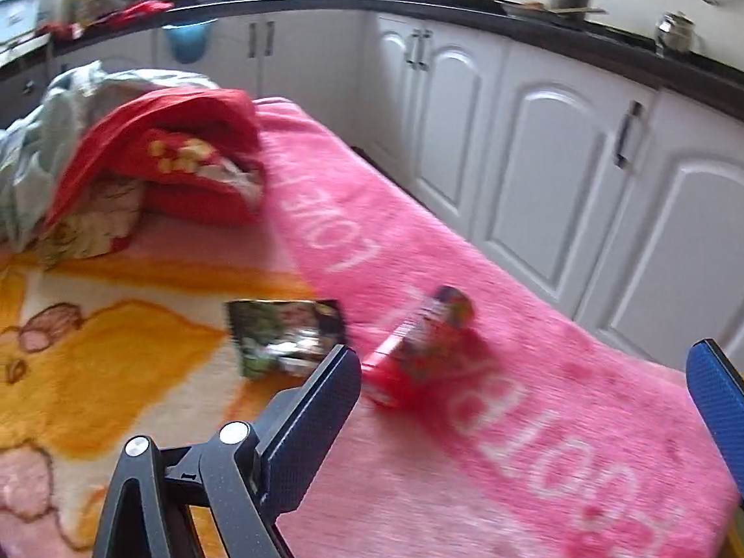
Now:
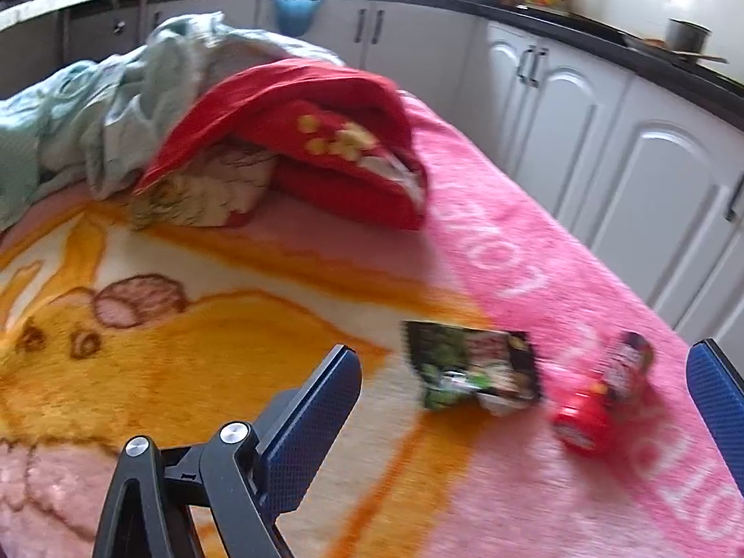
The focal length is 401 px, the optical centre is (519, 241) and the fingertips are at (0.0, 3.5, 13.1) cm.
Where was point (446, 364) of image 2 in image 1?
[263, 336]
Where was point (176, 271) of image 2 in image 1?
[74, 297]
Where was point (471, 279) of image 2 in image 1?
[306, 259]
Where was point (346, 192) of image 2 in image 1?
[196, 202]
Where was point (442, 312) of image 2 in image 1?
[273, 293]
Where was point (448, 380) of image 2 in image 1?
[263, 349]
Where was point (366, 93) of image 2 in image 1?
[208, 109]
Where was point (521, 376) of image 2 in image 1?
[328, 340]
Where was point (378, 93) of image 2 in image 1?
[219, 107]
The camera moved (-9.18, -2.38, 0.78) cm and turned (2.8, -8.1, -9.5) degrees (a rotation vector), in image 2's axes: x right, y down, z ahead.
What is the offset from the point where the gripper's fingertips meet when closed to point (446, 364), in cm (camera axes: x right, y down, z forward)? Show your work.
Same point in image 1: (263, 336)
Lens distortion: too large to triangulate
Estimated depth ~ 20.7 cm
Right of the camera ~ -3.9 cm
Down from the camera ~ 6.7 cm
Offset = (right, down, depth) - fingertips = (-3.9, 6.7, 20.7) - (0.0, 3.5, 13.1) = (-3.9, 3.2, 7.6) cm
Would closing now pinch that exact spot? no
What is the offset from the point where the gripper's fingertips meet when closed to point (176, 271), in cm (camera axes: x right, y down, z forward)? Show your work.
Same point in image 1: (74, 297)
Lens distortion: too large to triangulate
Estimated depth ~ 19.8 cm
Right of the camera ~ -23.4 cm
Down from the camera ~ 2.0 cm
Offset = (right, down, depth) - fingertips = (-23.4, 2.0, 19.8) - (0.0, 3.5, 13.1) = (-23.4, -1.5, 6.7) cm
Would closing now pinch that exact spot? no
